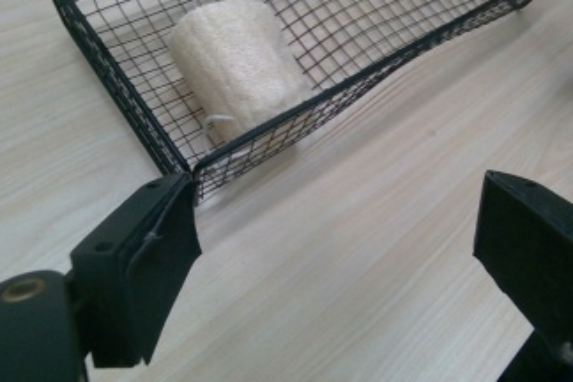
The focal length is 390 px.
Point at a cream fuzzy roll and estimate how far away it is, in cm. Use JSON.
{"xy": [234, 61], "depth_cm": 20.0}
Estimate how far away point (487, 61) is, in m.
0.34
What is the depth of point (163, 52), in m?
0.26
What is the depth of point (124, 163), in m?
0.23
